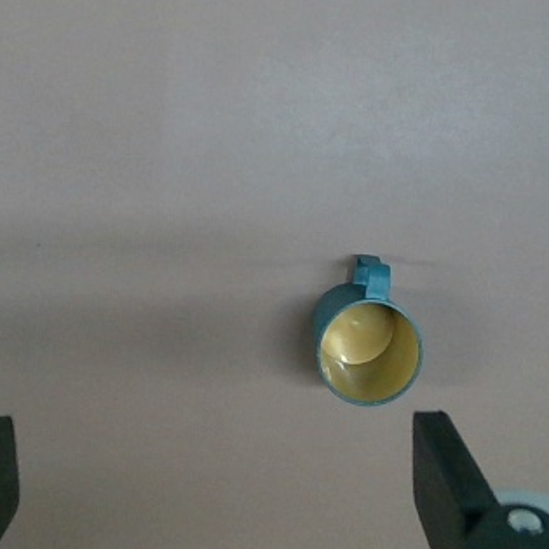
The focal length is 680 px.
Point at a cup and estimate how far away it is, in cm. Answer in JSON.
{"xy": [368, 342], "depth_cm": 59.8}
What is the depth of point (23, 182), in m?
0.607
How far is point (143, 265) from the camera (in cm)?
60.7
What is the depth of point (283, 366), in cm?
60.7
